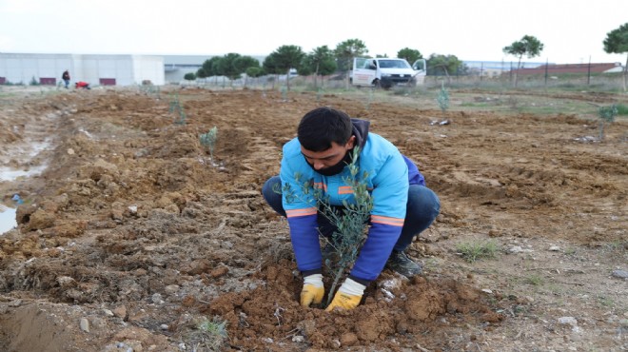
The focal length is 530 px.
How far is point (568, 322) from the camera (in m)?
2.498
